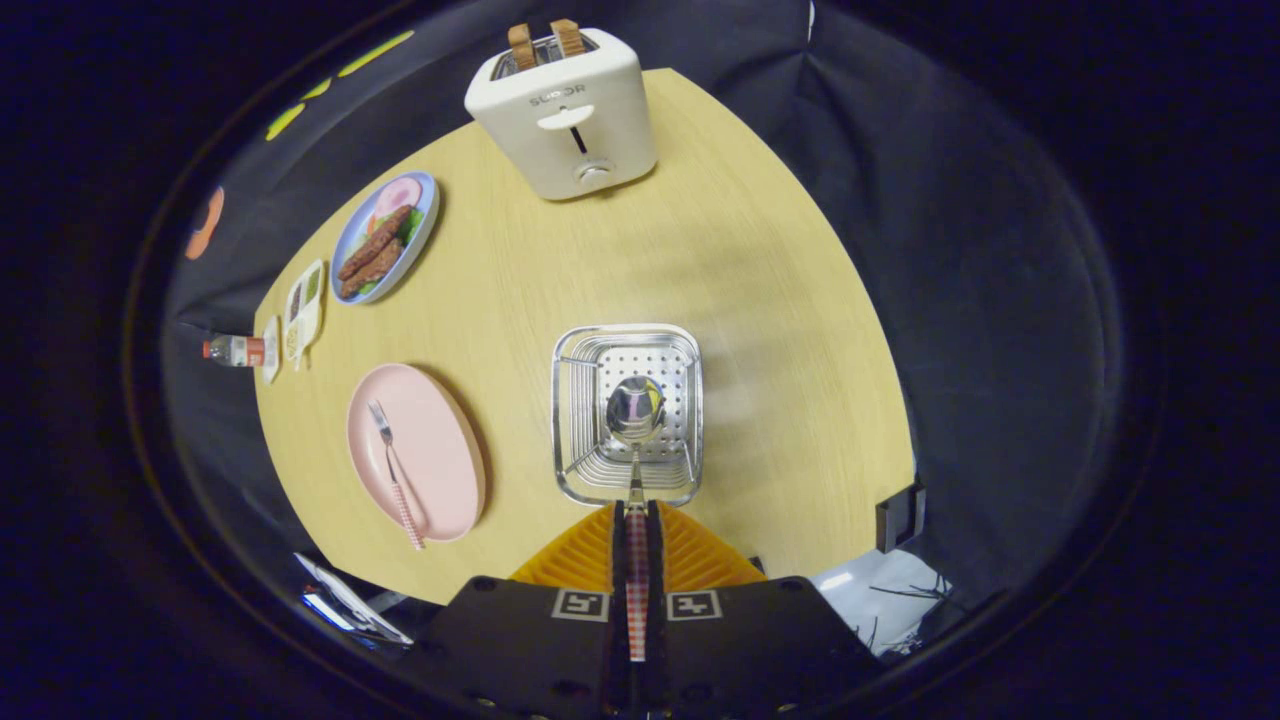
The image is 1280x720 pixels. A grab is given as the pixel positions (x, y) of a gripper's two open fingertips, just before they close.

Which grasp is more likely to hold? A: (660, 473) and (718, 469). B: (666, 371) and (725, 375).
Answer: B

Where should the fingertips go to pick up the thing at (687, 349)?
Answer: [[677, 418], [717, 412]]

